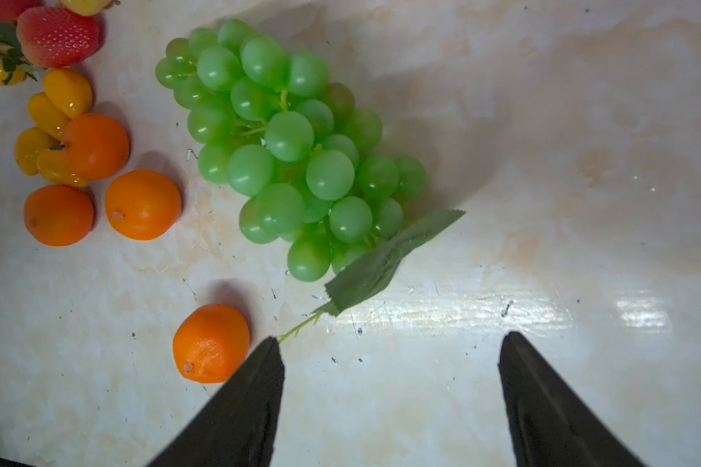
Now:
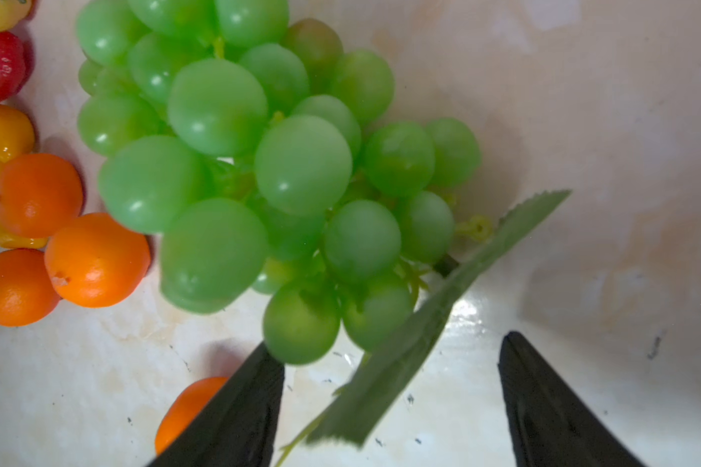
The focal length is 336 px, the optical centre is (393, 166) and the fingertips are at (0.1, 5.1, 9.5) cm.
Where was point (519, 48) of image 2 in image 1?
[458, 124]
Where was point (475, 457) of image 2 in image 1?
[395, 372]
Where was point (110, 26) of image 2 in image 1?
[220, 66]
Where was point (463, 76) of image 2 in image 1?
[424, 132]
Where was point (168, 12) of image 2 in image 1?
[264, 73]
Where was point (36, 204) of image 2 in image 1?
[96, 154]
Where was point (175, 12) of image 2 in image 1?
[267, 73]
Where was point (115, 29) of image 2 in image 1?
[222, 68]
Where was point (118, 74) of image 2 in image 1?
[212, 91]
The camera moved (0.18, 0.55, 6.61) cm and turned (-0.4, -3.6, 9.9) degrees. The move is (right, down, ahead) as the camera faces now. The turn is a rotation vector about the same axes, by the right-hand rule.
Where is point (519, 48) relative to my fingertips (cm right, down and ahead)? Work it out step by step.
In image 1: (458, 124)
Lens distortion: small
Without the rotation = (458, 124) rotated by (0.4, 3.6, -9.9) degrees = (472, 108)
Parallax in y = 108 - 48 = 60 px
Pixels from centre = 108 - 166 = -58 px
Depth = (focal length · move down - pixels from centre · move ahead) / parallax = (336 · 0.55 - (-58) · 6.61) / 60 = (184.8 - (-383.38)) / 60 = 568.18 / 60 = 9.5 cm
Right of the camera ≈ 3.6 cm
Down from the camera ≈ -3.1 cm
Offset = (right, down, depth) - fingertips = (3.6, -3.1, 9.5) - (0.1, 5.1, 9.5) = (3.5, -8.2, 0.0) cm
Is that point where the fingertips would close? no
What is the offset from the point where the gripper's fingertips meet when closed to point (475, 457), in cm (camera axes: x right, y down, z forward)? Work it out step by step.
In image 1: (395, 372)
Lens distortion: small
Without the rotation = (395, 372) rotated by (0.4, 3.6, -9.9) degrees = (451, 365)
Parallax in y = 365 - 457 = -92 px
Pixels from centre = 365 - 166 = 199 px
Depth = (focal length · move down - pixels from centre · move ahead) / parallax = (336 · 0.55 - 199 · 6.61) / (-92) = (184.8 - 1315.39) / (-92) = -1130.59 / (-92) = 12.3 cm
Right of the camera ≈ 3.1 cm
Down from the camera ≈ 9.9 cm
Offset = (right, down, depth) - fingertips = (3.1, 9.9, 12.3) - (0.1, 5.1, 9.5) = (3.0, 4.8, 2.8) cm
Is that point where the fingertips would close? no
